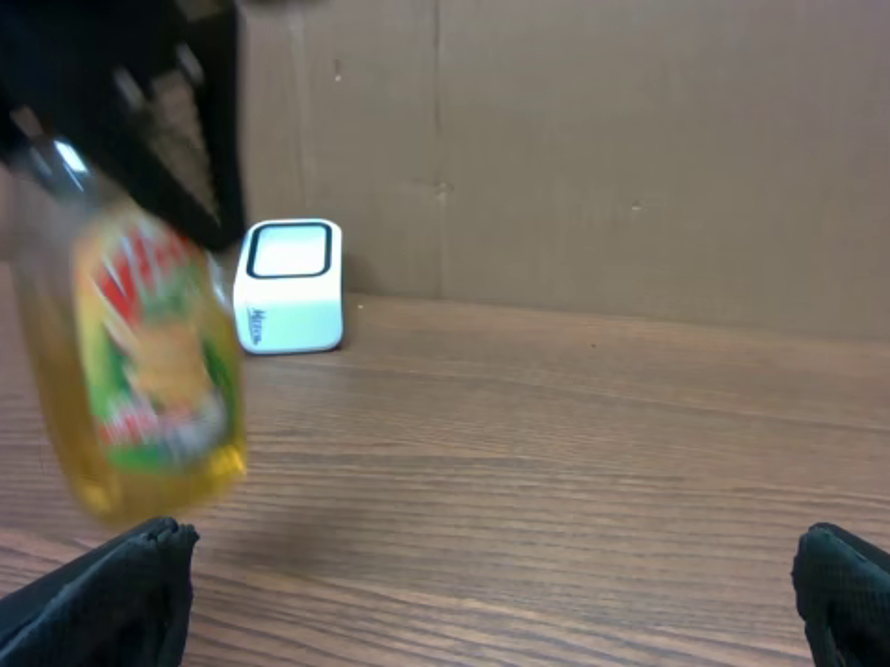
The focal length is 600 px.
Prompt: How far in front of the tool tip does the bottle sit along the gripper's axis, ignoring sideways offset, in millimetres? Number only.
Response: 94

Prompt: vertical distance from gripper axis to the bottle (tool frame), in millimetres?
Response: up by 7

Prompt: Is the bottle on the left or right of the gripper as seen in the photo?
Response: left

